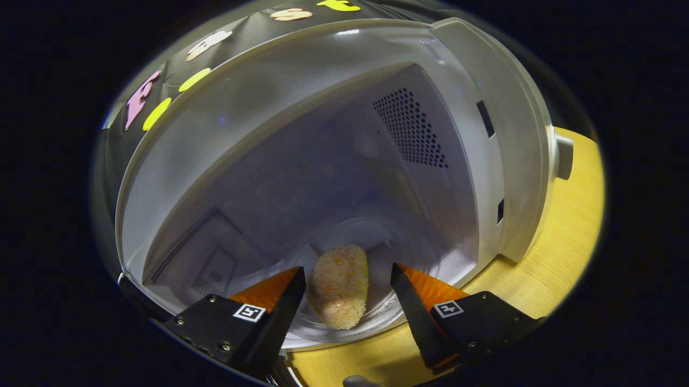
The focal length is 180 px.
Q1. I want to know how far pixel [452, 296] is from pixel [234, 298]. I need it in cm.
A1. 13.8 cm.

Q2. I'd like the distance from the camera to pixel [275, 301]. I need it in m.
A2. 0.081 m.

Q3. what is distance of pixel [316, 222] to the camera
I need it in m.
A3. 0.302 m.

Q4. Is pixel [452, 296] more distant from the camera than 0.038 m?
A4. Yes.

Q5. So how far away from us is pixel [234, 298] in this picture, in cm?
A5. 7.5 cm.

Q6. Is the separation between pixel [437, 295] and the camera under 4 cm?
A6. No.

